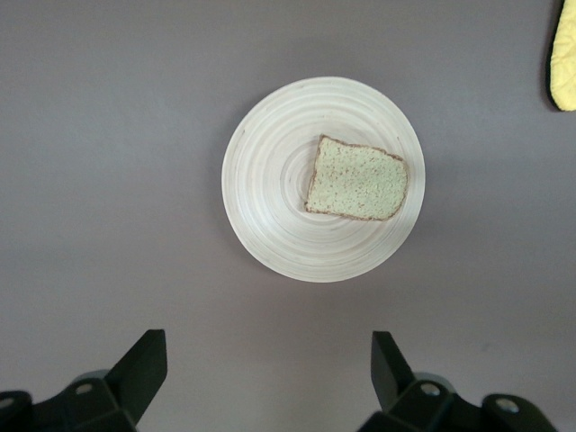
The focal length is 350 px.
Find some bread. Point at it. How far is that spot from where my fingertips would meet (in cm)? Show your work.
Where the fingertips would meet: at (268, 351), depth ≈ 16.4 cm
Bread: at (358, 182), depth ≈ 52.6 cm
Forward = object depth − fingertip depth = 52.6 − 16.4 = 36.2 cm
Right of the fingertips ≈ 11.2 cm
Down from the fingertips ≈ -11.9 cm
Straight-line distance = √(forward² + right² + down²) = √(36.2² + 11.2² + (-11.9)²) = 39.7 cm
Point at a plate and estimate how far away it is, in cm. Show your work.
Pixel: (271, 152)
Edge pixels: (323, 77), (323, 282)
Span in pixels = 282 − 77 = 205 px
Physical span ≈ 30.7 cm
Depth = focal length × physical span / span in pixels = 350 × 30.7 / 205 = 52.4 cm
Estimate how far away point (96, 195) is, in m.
0.527
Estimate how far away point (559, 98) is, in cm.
54.3
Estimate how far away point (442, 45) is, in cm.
52.8
